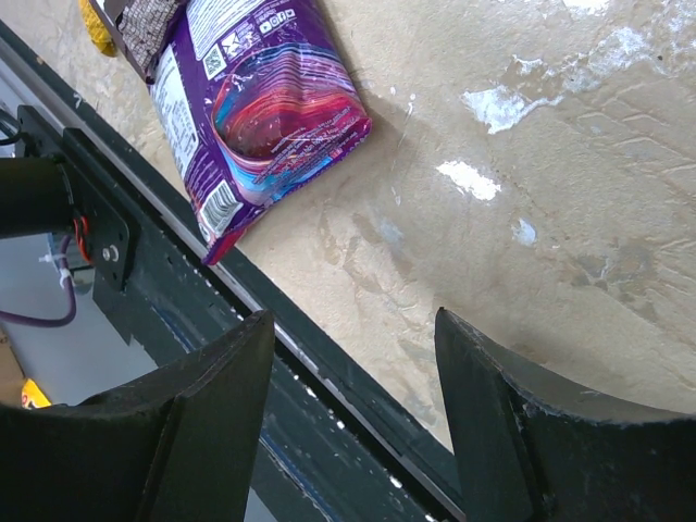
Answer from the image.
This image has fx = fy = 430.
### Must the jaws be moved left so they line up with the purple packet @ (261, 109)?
yes

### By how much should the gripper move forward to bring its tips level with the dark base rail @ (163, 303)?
0.103 m

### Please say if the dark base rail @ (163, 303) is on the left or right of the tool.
left

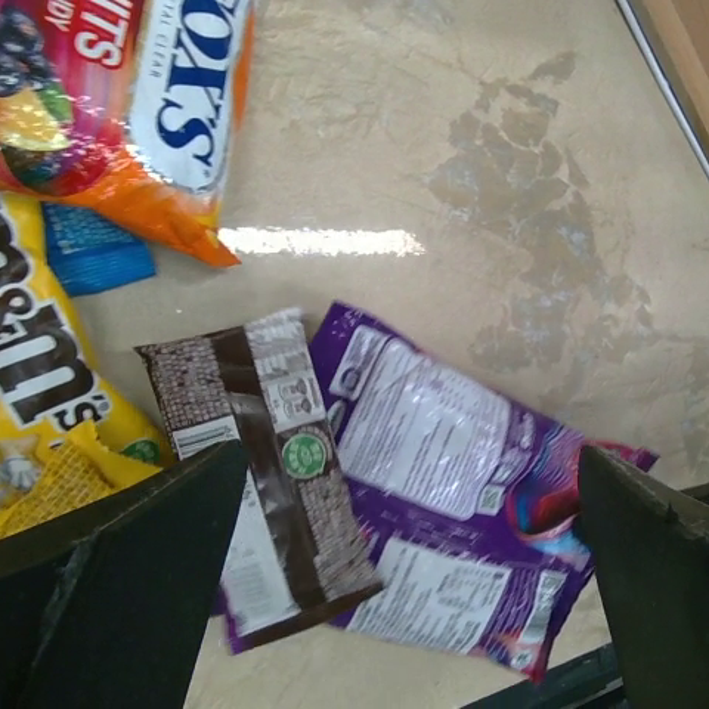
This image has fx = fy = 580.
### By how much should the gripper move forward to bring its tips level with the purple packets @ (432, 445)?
0.050 m

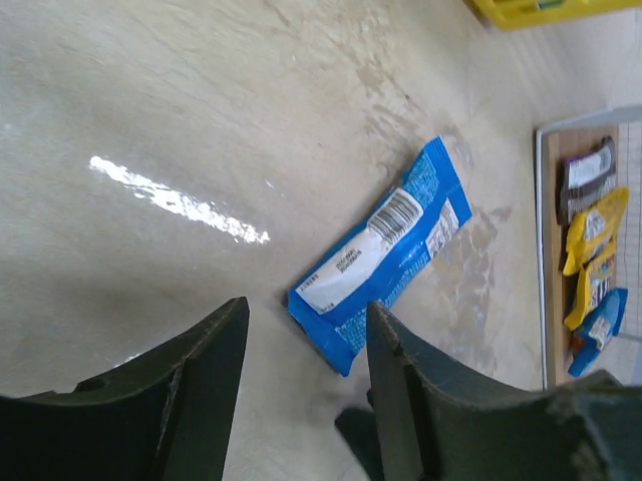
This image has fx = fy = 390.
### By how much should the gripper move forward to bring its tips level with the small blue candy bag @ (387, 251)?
0.059 m

